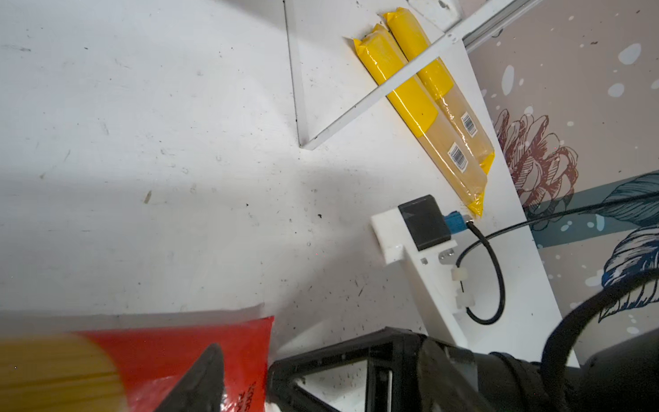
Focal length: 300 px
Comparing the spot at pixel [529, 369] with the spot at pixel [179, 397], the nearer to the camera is the spot at pixel [179, 397].
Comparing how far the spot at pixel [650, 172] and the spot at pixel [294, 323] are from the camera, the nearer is the spot at pixel [294, 323].
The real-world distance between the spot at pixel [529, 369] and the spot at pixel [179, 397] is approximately 18.3 centimetres.
